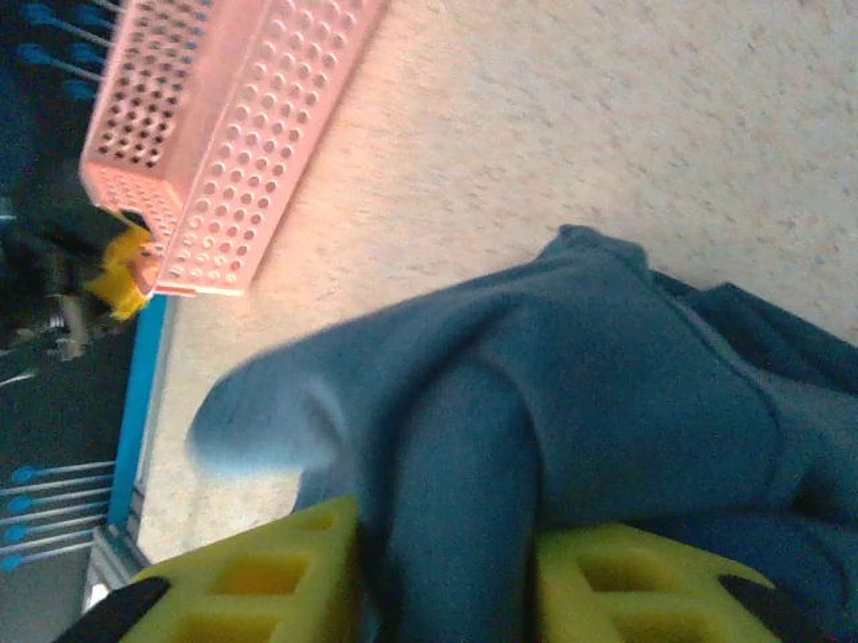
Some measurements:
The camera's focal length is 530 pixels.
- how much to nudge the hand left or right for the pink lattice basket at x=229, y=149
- Left: 15.2 cm
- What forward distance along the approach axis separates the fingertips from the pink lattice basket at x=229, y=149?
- 33.5 cm
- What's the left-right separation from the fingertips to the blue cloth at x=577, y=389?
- Right: 2.1 cm
